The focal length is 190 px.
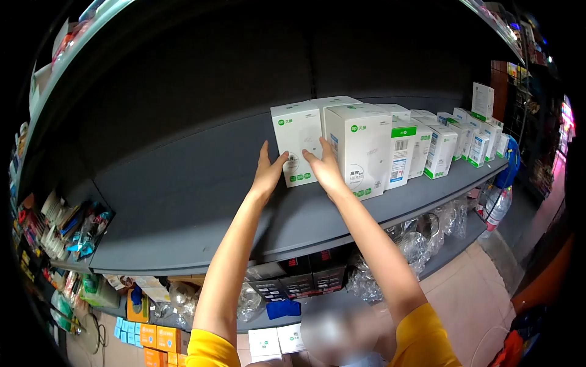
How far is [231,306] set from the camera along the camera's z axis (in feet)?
0.675

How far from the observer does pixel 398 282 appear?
0.200m

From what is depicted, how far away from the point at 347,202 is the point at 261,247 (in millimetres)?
188

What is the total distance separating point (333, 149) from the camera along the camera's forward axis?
380mm

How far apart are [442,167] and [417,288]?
1.244 feet

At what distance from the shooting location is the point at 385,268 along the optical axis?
226 mm

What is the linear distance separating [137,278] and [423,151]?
111.9 centimetres

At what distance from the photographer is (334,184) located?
1.027 ft

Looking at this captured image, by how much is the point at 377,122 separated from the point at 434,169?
0.264 m

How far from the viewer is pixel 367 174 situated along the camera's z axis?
0.366 metres

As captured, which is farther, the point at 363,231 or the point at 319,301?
the point at 319,301

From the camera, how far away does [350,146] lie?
0.324 metres

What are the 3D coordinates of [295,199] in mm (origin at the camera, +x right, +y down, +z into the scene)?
(5, 37, 444)

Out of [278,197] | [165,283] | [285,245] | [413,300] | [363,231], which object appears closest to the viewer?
[413,300]

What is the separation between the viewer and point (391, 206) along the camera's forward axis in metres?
0.385

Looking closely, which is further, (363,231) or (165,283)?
(165,283)

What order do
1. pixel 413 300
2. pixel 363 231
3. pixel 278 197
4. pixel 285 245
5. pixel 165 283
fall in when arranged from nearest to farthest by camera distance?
pixel 413 300
pixel 363 231
pixel 285 245
pixel 278 197
pixel 165 283

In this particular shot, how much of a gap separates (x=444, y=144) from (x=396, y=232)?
0.343m

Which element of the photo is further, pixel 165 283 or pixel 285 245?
pixel 165 283

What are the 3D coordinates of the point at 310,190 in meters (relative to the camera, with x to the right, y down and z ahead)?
(0.040, 0.016, 0.461)

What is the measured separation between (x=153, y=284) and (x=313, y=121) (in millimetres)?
835

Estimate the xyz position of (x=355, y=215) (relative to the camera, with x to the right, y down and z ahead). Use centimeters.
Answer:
(9.7, 4.9, 28.1)

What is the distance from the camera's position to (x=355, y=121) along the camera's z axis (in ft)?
0.983
